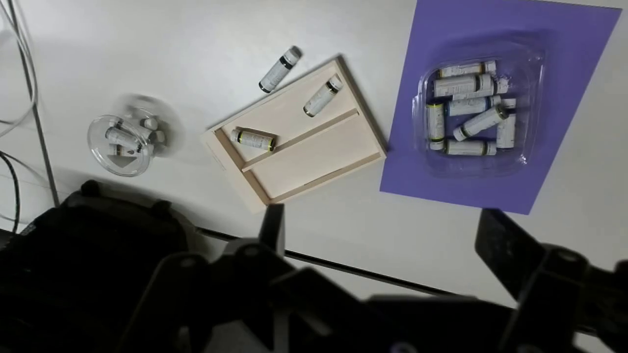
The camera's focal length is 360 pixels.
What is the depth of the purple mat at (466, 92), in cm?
53.8
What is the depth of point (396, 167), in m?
0.635
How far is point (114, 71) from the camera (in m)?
0.645
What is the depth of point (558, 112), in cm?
54.4
